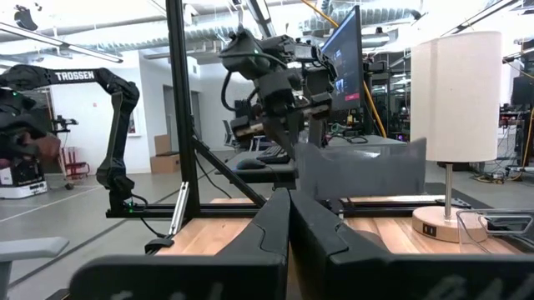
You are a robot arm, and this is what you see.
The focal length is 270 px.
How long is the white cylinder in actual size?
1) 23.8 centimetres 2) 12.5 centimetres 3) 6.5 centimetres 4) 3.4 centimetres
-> 1) 23.8 centimetres
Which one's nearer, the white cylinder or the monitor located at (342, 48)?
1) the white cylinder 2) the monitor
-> 1) the white cylinder
